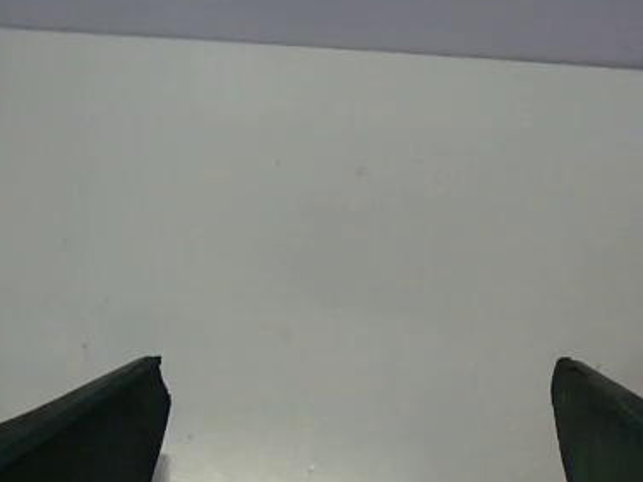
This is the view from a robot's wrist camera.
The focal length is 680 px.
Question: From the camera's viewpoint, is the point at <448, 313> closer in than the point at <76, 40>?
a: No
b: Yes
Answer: b

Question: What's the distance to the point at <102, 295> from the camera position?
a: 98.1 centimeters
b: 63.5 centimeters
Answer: b

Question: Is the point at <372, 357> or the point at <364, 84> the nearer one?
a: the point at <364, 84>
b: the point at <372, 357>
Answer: b

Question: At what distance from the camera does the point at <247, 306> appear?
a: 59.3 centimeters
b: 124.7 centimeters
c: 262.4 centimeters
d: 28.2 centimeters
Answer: a

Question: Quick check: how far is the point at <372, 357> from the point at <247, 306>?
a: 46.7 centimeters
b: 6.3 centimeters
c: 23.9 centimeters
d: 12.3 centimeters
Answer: d

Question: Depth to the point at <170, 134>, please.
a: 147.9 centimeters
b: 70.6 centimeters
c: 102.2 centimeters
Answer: b

